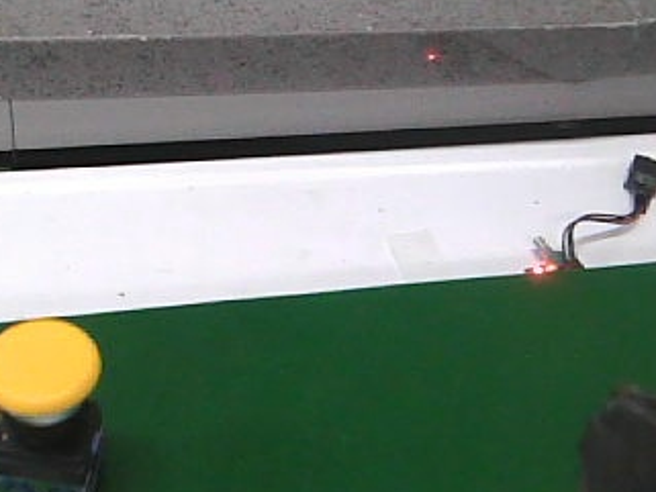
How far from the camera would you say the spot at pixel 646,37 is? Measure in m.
Roughly 0.638m from the viewpoint.
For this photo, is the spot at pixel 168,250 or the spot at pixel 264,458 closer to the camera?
The nearer one is the spot at pixel 264,458.
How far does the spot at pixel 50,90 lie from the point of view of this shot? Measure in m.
Maybe 0.557m.
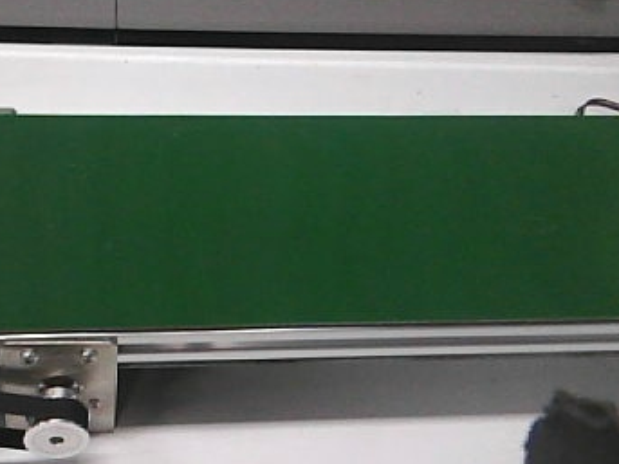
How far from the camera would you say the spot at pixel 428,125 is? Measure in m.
Roughly 0.508m from the viewpoint.
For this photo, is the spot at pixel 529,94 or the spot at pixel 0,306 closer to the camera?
The nearer one is the spot at pixel 0,306.
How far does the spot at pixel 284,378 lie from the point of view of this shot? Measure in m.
Maybe 0.457m.
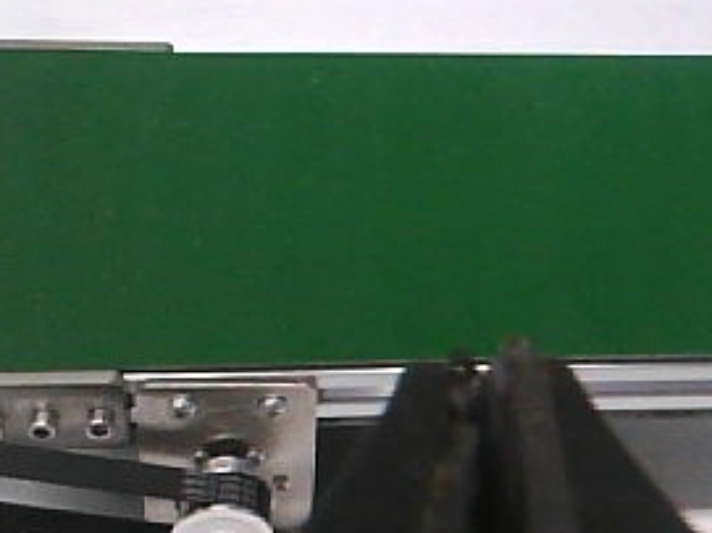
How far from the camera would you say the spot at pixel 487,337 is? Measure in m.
Roughly 0.377m from the viewpoint.
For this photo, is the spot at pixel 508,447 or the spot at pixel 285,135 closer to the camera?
The nearer one is the spot at pixel 508,447.
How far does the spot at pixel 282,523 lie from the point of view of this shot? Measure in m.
Maybe 0.409m.
